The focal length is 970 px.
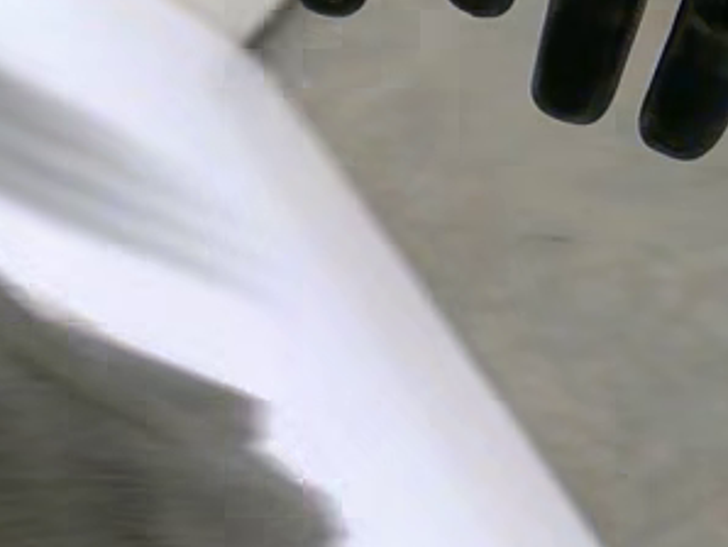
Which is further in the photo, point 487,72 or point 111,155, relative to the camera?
point 487,72

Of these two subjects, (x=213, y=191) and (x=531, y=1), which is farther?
(x=531, y=1)

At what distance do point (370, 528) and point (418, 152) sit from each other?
1.464ft

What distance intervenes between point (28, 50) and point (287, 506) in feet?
0.858

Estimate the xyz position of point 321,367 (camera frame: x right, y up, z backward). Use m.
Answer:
(-0.021, -0.045, -0.459)

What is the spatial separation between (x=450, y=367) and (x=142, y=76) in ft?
0.873

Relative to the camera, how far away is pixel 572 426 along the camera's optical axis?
0.644m

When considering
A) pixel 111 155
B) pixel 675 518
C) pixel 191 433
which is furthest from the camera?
pixel 675 518

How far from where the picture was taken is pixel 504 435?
0.619m

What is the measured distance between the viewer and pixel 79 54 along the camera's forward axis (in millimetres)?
513

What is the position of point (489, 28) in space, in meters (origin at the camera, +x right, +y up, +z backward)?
(0.096, 0.189, -0.771)

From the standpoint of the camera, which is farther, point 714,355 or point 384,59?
point 384,59

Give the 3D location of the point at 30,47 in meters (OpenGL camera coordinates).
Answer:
(-0.161, 0.109, -0.465)

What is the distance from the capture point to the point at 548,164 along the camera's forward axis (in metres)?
0.709

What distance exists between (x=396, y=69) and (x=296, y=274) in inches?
13.32

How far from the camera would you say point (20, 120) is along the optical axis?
395 mm

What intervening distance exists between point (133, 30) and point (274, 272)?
0.228 metres

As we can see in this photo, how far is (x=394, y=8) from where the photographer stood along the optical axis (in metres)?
0.830

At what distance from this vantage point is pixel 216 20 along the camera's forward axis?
85.6 cm

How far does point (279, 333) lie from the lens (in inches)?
17.62

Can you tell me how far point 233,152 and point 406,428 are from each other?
0.708ft

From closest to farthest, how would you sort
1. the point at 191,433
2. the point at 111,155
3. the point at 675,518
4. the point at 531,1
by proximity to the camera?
the point at 191,433 < the point at 111,155 < the point at 675,518 < the point at 531,1

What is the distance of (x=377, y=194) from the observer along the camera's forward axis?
2.572 feet
